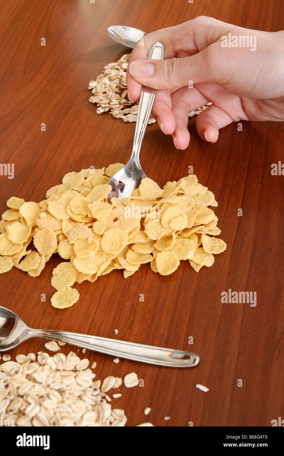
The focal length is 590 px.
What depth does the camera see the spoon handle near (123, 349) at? about 0.384 m
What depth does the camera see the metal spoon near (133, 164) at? about 0.471 m
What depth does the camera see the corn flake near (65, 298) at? about 0.411 m
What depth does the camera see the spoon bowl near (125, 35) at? about 0.584 m
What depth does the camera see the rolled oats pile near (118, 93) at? about 0.544 m
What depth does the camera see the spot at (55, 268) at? about 0.428 m
